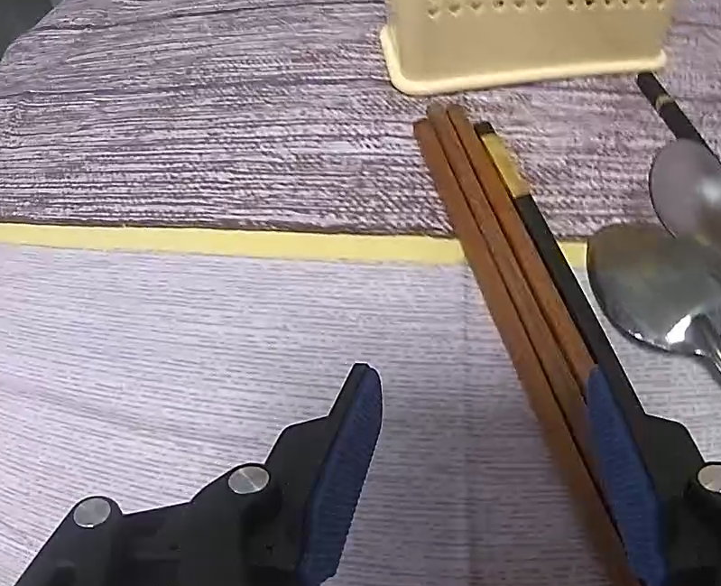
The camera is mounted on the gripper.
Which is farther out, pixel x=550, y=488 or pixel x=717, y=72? Pixel x=717, y=72 is farther.
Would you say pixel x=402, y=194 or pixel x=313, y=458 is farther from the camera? Farther: pixel x=402, y=194
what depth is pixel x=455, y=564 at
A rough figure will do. That's 12 cm.
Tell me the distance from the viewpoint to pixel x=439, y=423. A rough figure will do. It's 14 cm away.
